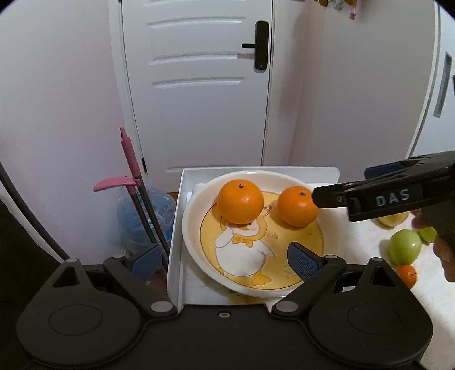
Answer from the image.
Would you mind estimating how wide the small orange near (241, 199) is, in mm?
~60 mm
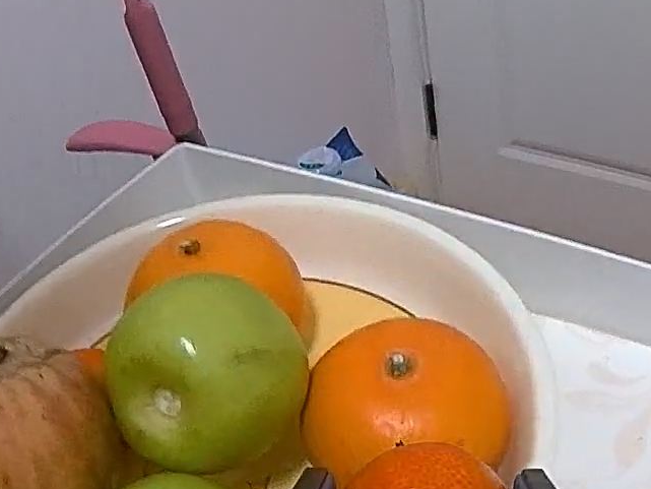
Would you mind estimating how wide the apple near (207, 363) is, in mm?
~53 mm
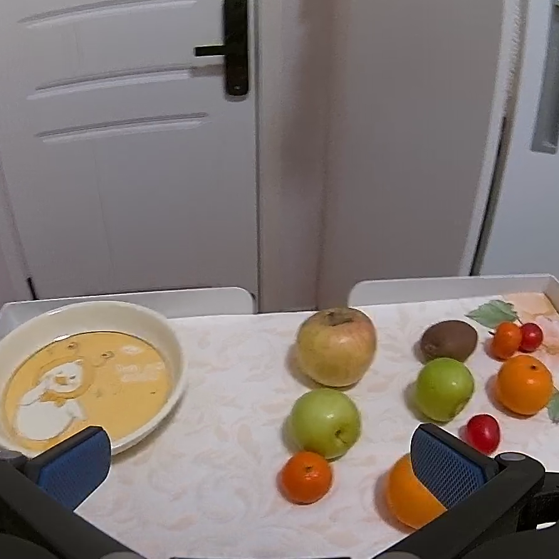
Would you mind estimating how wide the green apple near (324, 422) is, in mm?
~55 mm
